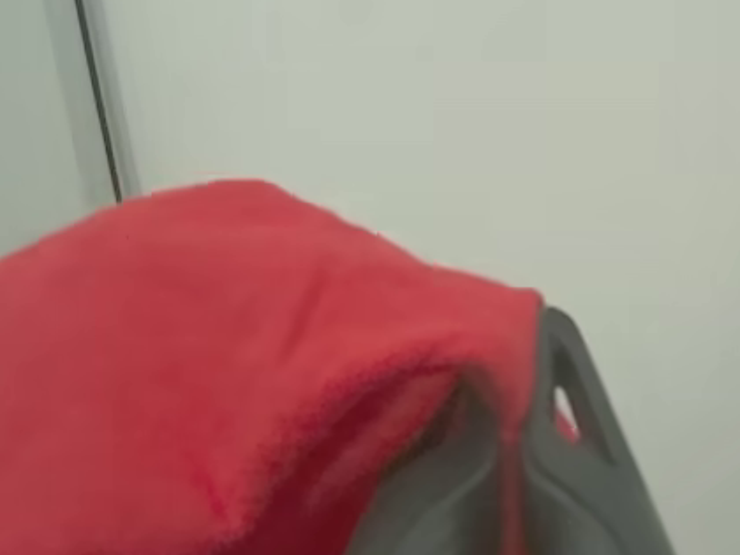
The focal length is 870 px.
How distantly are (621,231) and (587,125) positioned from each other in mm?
72

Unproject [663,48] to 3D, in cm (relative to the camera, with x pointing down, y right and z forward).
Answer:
(-13.8, 17.4, 50.0)

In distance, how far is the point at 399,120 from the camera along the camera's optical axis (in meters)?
0.67

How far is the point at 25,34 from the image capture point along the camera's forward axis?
725mm

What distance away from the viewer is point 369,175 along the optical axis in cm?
70.2

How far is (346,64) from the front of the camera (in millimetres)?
686

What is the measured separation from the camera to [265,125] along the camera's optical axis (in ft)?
2.47

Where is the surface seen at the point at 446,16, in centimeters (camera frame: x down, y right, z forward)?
(-18.1, 5.4, 60.9)

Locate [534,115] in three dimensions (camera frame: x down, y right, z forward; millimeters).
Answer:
(-110, 111, 579)

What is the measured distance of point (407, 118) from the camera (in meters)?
0.66

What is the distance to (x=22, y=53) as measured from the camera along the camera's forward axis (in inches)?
28.63

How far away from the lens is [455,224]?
0.65 metres

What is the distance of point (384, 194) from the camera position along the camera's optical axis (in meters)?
0.70

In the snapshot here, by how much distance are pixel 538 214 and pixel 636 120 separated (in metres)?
0.10
